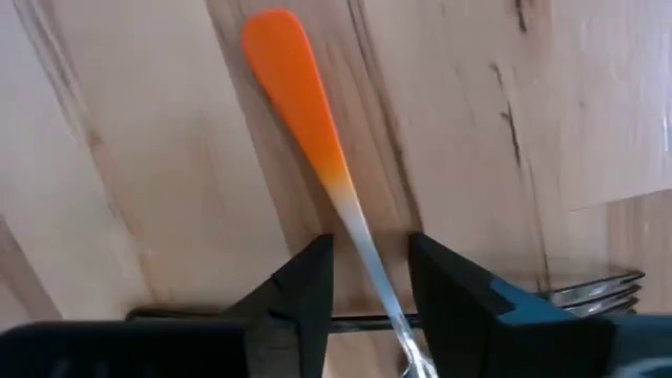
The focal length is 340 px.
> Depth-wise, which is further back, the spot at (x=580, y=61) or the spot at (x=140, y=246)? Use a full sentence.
Of the spot at (x=580, y=61) and the spot at (x=140, y=246), the camera is farther from the spot at (x=140, y=246).
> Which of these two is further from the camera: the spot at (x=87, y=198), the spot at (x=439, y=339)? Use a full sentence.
Comparing the spot at (x=439, y=339) and the spot at (x=87, y=198), the more distant object is the spot at (x=87, y=198).
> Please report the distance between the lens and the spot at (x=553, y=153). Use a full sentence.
By my estimate, the spot at (x=553, y=153) is 9.7 cm from the camera.
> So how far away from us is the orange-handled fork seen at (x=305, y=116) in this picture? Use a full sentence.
Relative to the camera, the orange-handled fork seen at (x=305, y=116) sits at a depth of 9.3 cm.
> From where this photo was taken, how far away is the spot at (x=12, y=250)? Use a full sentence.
The estimated depth of the spot at (x=12, y=250) from the camera is 11.3 cm.
